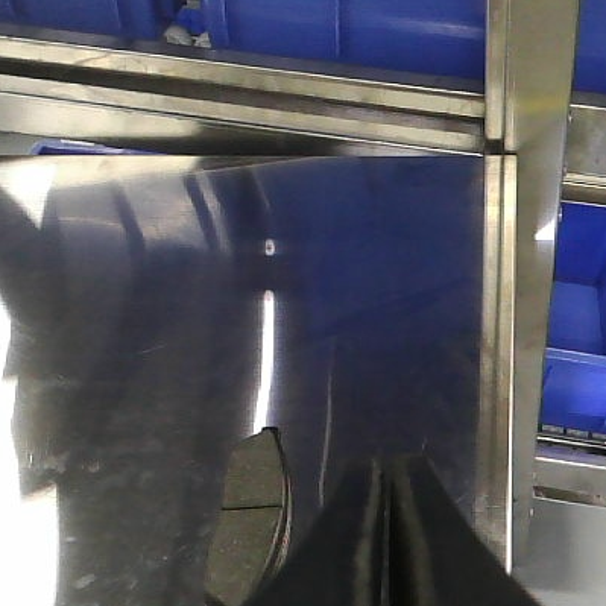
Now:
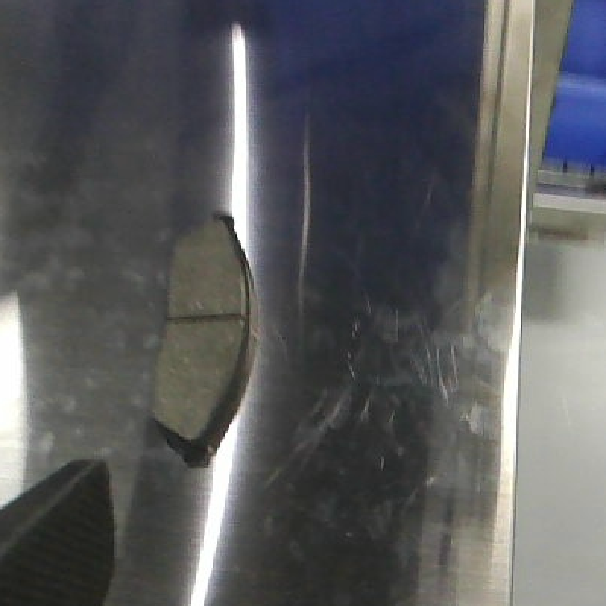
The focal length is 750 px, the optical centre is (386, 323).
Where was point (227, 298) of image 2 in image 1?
[271, 492]
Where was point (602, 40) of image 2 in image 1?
[590, 324]
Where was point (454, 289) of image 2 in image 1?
[457, 487]
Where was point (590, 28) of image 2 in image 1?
[578, 314]
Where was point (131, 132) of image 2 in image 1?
[201, 369]
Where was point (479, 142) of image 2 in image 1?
[474, 375]
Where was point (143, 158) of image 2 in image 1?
[209, 387]
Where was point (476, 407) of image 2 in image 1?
hidden
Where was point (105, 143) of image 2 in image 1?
[180, 376]
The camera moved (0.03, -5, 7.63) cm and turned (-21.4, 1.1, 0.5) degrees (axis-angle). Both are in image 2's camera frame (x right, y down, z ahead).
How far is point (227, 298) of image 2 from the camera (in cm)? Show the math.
Same point in image 1: (271, 492)
Lens distortion: small
With the camera's turn undone = (271, 492) rotated by (21.4, -1.1, -0.5) degrees = (258, 209)
Shift in y = 209 − 298 = -89 px
Pixels from centre = 209 − 323 = -114 px
Depth = (focal length × move down − pixels from centre × move ahead) ÷ shift = (750 × (-5) − (-114) × 7.63) ÷ (-89) = (-3750 − (-869.82)) ÷ (-89) = -2880.18 ÷ (-89) = 32.4 cm
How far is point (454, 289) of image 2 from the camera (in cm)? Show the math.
Same point in image 1: (457, 487)
Lens distortion: small
With the camera's turn undone = (457, 487) rotated by (21.4, -1.1, -0.5) degrees = (442, 203)
Shift in y = 203 − 289 = -86 px
Pixels from centre = 203 − 323 = -120 px
Depth = (focal length × move down − pixels from centre × move ahead) ÷ shift = (750 × (-5) − (-120) × 7.63) ÷ (-86) = (-3750 − (-915.6)) ÷ (-86) = -2834.4 ÷ (-86) = 33.0 cm
